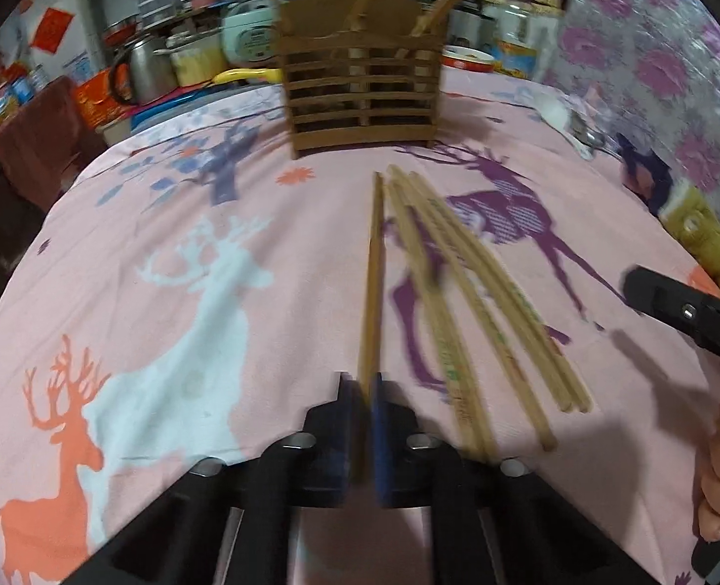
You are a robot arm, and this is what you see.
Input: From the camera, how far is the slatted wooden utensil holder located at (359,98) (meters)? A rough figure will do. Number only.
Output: 0.23
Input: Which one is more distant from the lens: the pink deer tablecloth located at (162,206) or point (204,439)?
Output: pink deer tablecloth located at (162,206)
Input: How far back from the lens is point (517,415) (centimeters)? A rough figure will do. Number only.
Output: 11
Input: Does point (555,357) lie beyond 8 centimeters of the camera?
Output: yes
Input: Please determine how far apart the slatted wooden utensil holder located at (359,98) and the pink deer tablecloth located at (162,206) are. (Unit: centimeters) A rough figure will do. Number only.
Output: 20
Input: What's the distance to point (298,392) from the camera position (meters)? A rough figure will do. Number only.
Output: 0.12
